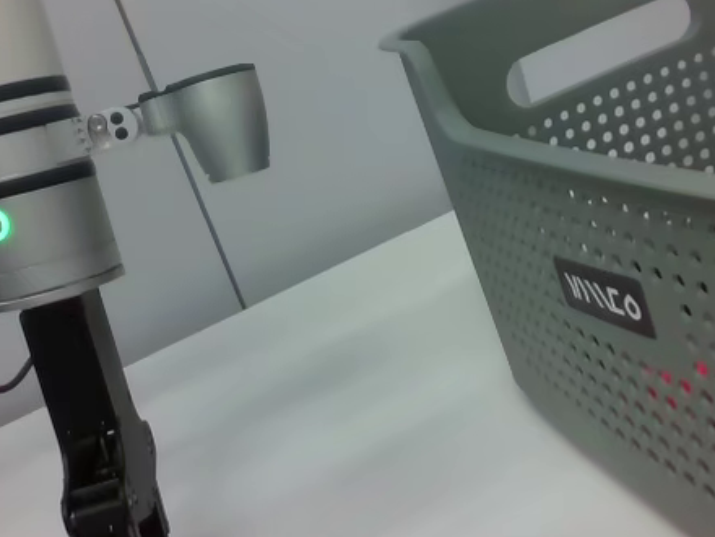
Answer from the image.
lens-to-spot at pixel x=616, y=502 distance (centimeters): 42
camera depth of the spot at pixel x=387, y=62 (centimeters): 82
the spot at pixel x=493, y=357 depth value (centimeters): 57
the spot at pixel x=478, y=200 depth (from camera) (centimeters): 43
